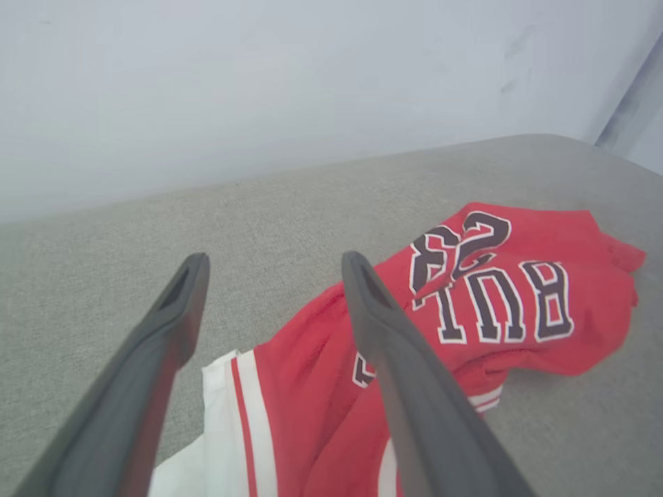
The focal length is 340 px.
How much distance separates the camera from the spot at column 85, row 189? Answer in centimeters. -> 48.9
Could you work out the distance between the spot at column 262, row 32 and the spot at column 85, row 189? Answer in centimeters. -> 37.0
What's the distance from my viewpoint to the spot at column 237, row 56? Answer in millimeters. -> 480
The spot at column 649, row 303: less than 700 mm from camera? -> yes
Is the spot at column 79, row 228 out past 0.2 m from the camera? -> yes
